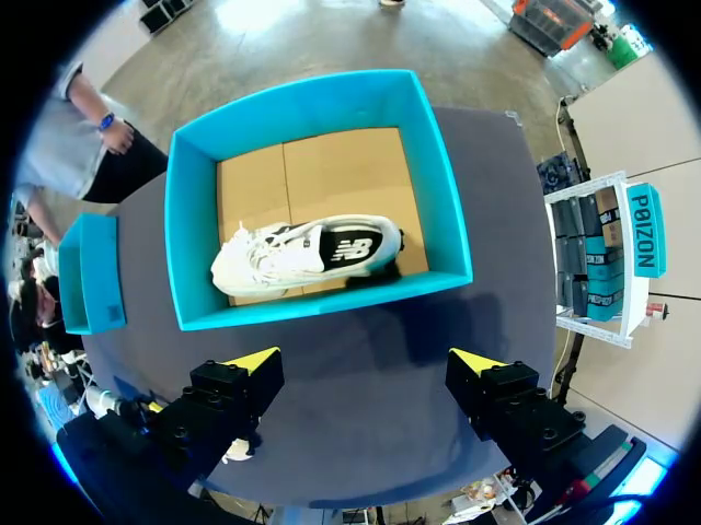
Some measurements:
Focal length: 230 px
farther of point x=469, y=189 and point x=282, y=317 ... Point x=469, y=189.
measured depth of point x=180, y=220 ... 24.6 centimetres.
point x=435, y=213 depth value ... 29.8 centimetres.
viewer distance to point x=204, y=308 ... 28.1 centimetres.
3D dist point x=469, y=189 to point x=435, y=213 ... 14.3 centimetres.
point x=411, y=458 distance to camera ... 38.5 centimetres.
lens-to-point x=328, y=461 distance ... 37.8 centimetres.
